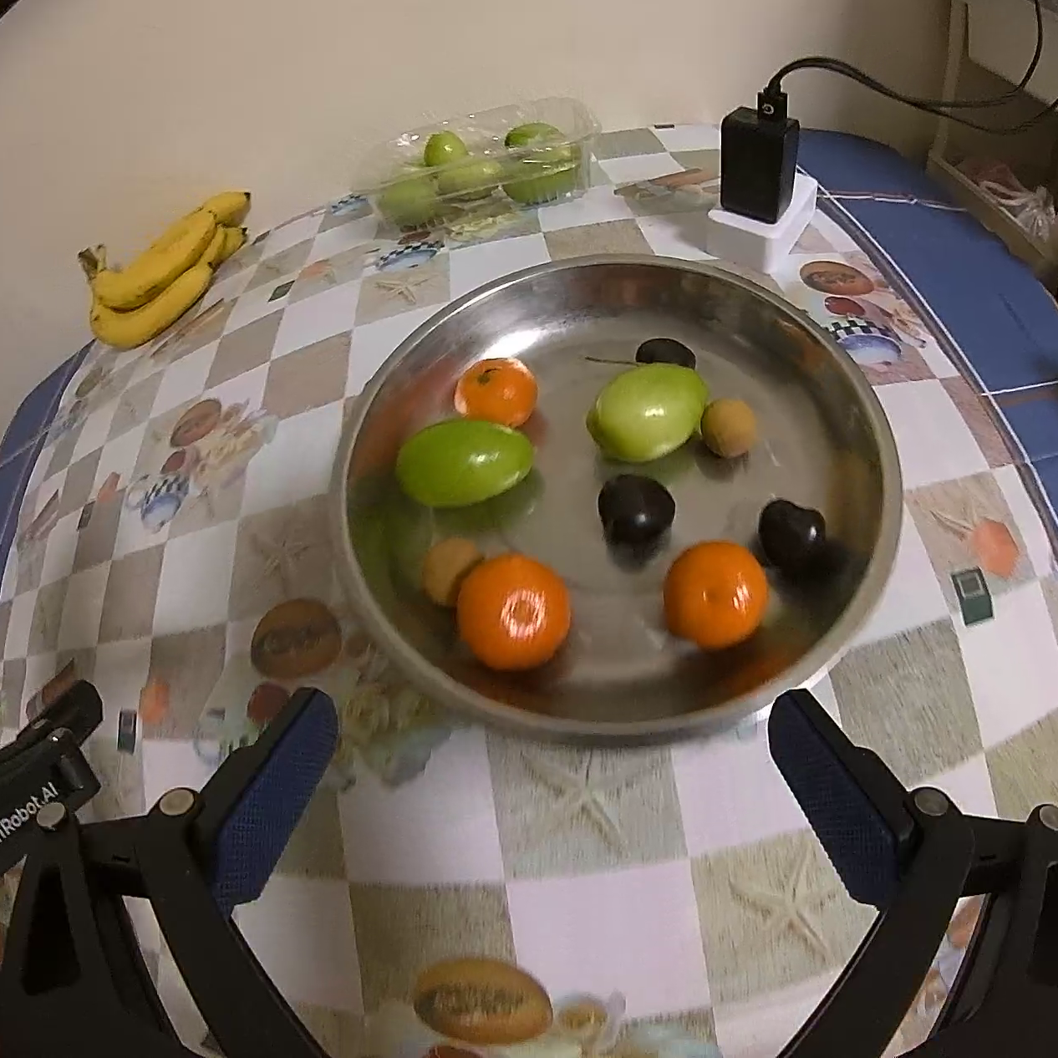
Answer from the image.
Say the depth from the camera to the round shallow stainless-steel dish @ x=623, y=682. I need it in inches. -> about 7.2 inches
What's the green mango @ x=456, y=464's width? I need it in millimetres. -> about 36 millimetres
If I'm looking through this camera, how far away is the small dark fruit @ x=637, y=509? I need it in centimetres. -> about 18.7 centimetres
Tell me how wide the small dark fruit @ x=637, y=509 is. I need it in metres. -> about 0.029 metres
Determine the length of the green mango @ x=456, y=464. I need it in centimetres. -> about 5.8 centimetres
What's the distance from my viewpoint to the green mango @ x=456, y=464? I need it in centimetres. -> about 20.3 centimetres
